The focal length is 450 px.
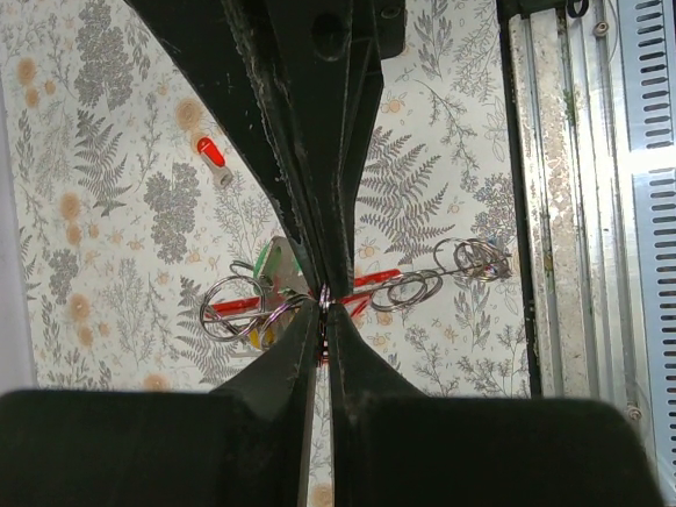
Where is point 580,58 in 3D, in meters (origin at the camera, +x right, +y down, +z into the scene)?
(0.222, -0.179, 0.416)

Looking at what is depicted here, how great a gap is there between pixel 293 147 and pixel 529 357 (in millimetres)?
407

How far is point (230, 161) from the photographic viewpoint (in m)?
0.542

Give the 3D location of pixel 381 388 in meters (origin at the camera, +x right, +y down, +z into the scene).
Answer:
(0.007, 0.023, 0.078)

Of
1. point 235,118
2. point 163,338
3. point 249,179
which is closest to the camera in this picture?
point 235,118

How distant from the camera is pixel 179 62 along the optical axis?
0.098 meters

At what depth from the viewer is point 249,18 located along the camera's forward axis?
0.305 feet

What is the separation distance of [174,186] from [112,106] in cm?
15.2

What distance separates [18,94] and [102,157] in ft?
0.642

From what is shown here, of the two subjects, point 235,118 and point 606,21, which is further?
point 606,21

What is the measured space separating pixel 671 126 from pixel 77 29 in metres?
0.717

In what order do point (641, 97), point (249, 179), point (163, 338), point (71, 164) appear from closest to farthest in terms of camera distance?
point (641, 97) < point (249, 179) < point (163, 338) < point (71, 164)

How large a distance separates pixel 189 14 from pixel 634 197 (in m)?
0.433

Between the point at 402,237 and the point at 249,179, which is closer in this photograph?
the point at 402,237

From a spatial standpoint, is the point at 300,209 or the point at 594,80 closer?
the point at 300,209

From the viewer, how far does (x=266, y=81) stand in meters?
0.102

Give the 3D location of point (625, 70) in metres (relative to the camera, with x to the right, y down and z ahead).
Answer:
(0.256, -0.163, 0.404)

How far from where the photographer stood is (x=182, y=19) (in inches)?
3.59

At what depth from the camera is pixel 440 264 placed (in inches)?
18.40

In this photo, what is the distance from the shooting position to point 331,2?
0.294 feet

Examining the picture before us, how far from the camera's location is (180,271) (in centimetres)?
57.6

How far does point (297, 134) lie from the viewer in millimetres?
111

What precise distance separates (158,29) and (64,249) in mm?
661
